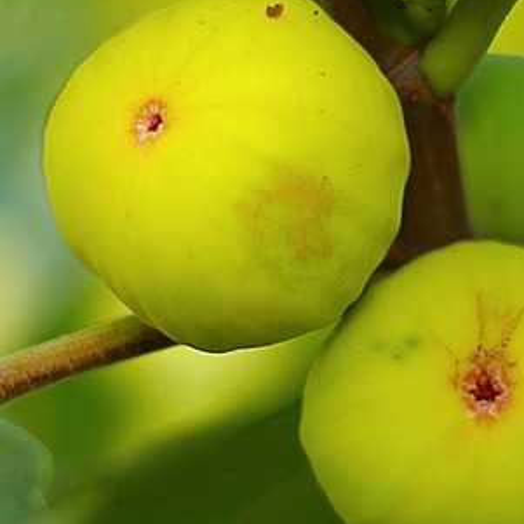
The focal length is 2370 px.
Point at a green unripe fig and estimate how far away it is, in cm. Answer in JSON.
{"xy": [228, 167], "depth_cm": 29.1}
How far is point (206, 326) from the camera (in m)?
0.298
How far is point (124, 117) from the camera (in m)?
0.299
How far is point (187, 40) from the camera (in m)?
0.301
